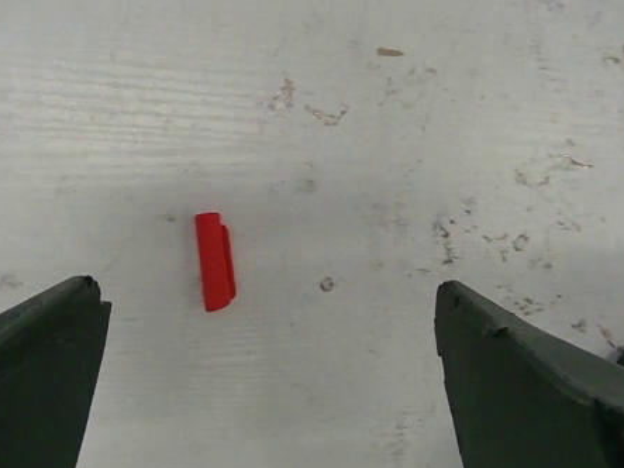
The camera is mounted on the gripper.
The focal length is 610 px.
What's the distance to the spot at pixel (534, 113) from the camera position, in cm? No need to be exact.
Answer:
30 centimeters
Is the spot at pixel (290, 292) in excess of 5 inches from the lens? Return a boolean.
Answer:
True
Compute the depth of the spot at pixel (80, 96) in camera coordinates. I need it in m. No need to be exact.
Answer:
0.25 meters
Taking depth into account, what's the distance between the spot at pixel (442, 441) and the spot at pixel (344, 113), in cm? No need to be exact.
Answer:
17 centimeters
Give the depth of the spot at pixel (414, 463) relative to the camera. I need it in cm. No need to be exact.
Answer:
30 centimeters
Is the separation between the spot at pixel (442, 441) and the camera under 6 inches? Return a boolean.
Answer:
False
